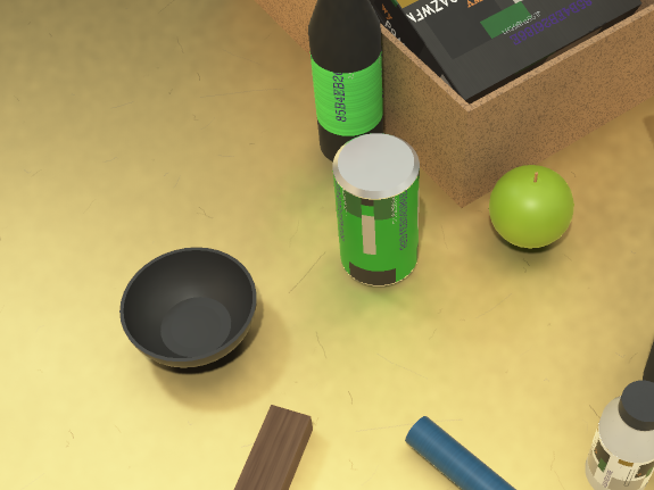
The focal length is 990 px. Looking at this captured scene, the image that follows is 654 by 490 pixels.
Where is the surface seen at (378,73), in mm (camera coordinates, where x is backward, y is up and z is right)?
(-841, 145, 43)

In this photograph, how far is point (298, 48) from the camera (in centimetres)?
101.1

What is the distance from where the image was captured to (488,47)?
895 mm

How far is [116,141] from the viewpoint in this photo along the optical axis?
94.9cm

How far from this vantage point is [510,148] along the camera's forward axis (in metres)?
0.85

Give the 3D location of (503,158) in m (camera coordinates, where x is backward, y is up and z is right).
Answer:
(-0.857, 0.075, 0.153)

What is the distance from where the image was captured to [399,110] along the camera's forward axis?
884 mm

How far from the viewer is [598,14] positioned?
924 millimetres

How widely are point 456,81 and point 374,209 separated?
0.20 m

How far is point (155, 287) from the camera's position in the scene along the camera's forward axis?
81.9 cm

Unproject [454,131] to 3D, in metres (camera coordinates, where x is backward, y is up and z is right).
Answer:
(-0.813, 0.093, 0.104)

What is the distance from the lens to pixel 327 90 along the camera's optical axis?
84.3 centimetres

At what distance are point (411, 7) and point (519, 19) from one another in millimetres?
101

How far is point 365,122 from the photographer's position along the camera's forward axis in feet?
2.86

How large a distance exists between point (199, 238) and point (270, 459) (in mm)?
234
